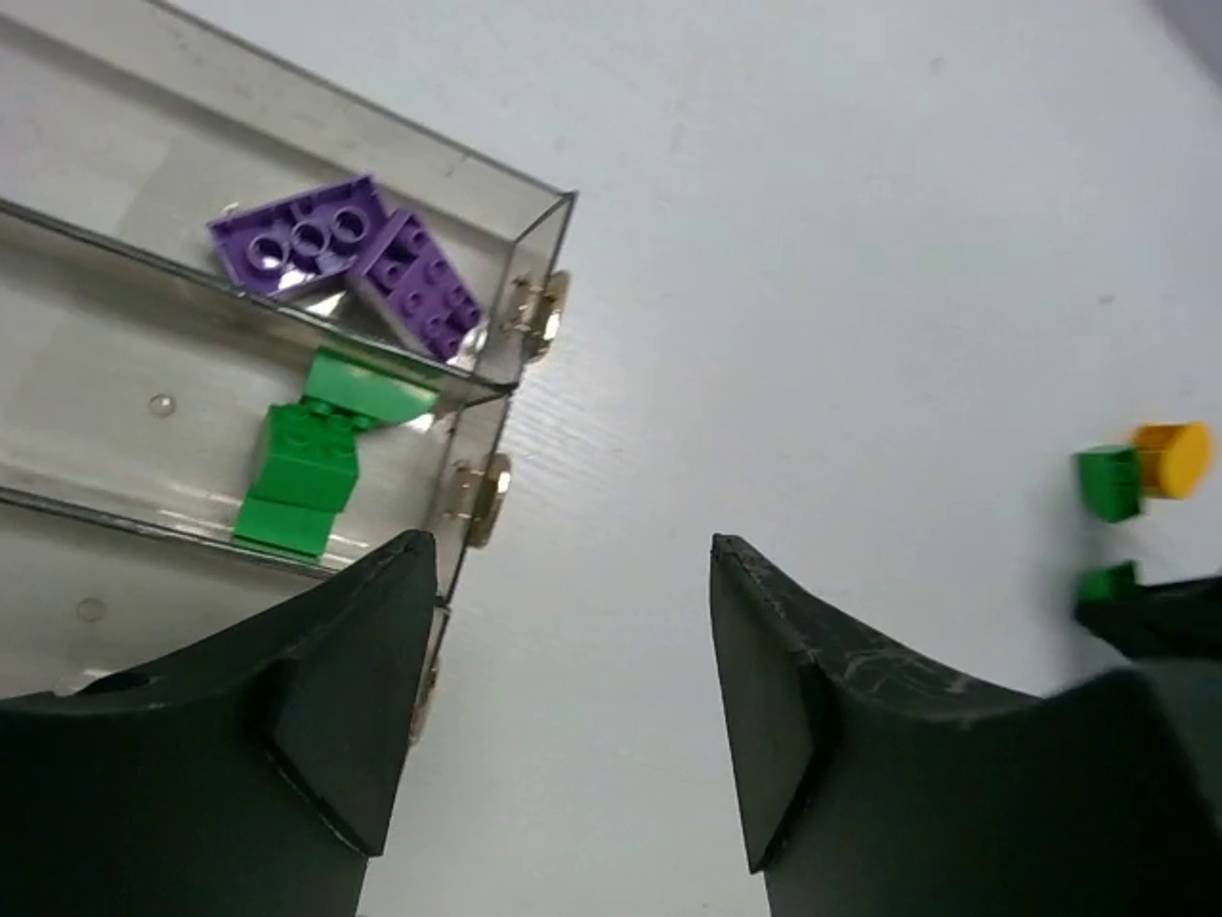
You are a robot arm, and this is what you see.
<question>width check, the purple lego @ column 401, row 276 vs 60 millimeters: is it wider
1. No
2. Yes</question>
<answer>1</answer>
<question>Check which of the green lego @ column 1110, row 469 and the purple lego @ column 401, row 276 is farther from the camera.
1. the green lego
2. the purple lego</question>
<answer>1</answer>
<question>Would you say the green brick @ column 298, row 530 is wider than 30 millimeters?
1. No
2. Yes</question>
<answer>1</answer>
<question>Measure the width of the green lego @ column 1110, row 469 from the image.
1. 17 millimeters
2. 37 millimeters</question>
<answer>2</answer>
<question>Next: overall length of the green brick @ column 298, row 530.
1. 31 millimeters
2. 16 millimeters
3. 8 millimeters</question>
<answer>1</answer>
